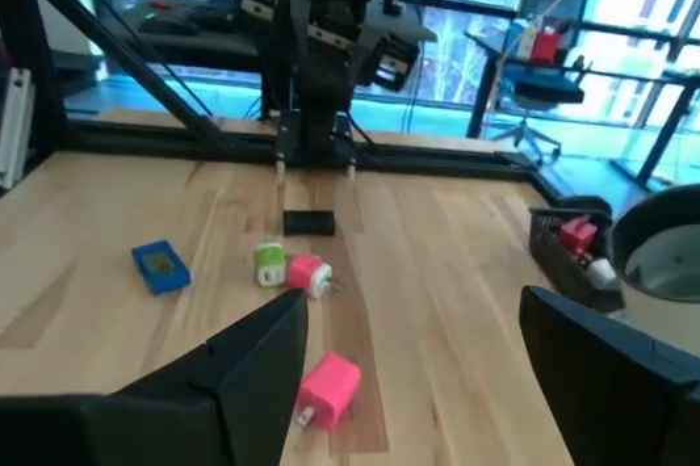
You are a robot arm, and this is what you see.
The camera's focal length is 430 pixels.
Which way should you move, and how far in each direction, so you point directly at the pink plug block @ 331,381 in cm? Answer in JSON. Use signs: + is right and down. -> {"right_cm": -4.7, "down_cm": 15.3}
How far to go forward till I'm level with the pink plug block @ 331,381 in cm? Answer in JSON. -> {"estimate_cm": 15.0}
